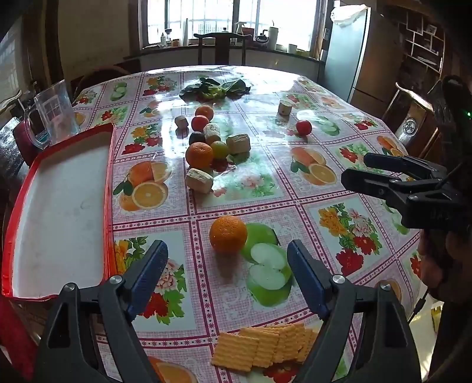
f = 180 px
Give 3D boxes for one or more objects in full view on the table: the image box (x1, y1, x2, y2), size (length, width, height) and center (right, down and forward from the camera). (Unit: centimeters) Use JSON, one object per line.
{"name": "orange fruit", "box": [209, 216, 248, 253], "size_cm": [3.2, 2.8, 3.0], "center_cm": [-0.8, 4.3, 16.3]}
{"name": "beige cylindrical block", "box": [185, 168, 213, 194], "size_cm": [3.2, 1.8, 2.3], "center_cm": [-4.3, -0.9, 20.8]}

